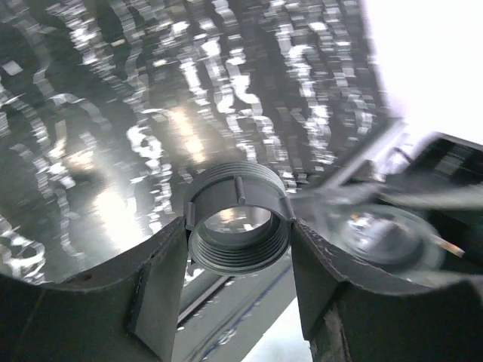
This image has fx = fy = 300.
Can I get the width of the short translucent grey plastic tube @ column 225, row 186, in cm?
5.0 cm
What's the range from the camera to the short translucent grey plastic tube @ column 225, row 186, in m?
0.136 m
